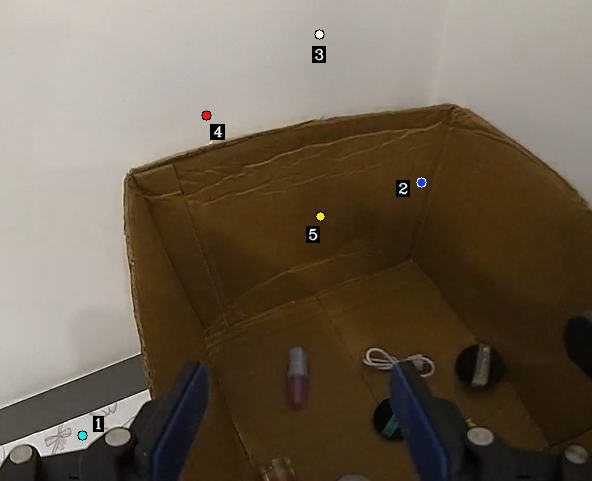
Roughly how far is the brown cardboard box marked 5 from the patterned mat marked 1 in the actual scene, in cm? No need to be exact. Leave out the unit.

34

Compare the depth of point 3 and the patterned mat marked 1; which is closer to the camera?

point 3

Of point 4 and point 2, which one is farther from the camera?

point 2

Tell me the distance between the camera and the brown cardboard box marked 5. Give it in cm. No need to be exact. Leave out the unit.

31

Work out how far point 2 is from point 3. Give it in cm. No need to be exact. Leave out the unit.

18

